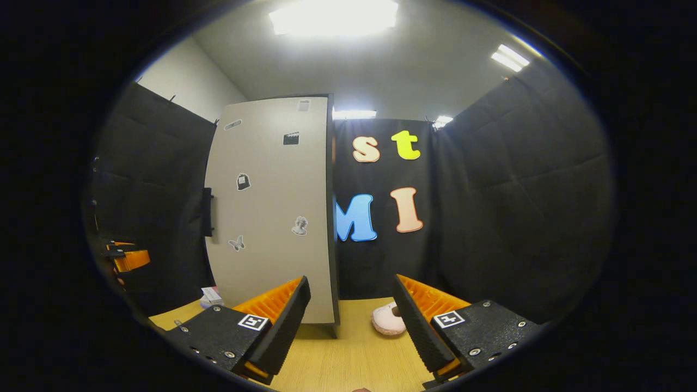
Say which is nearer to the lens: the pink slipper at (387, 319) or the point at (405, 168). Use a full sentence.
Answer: Checking the pink slipper at (387, 319) against the point at (405, 168), the one with less depth is the pink slipper at (387, 319).
